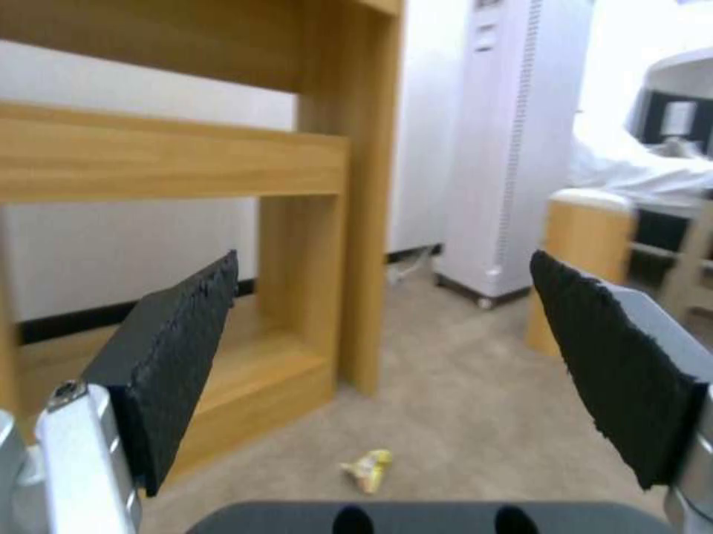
1. How far apart are the surface at (x=525, y=240) and the surface at (x=259, y=425) in real space, point to point?
4.0 ft
2. depth of the surface at (x=471, y=345)
4.0 ft
3. Say whether the surface at (x=474, y=92) is located less than 2 ft from the camera that shot this. Yes or no?
no
4. Depth to the surface at (x=274, y=354), please.
2.8 ft
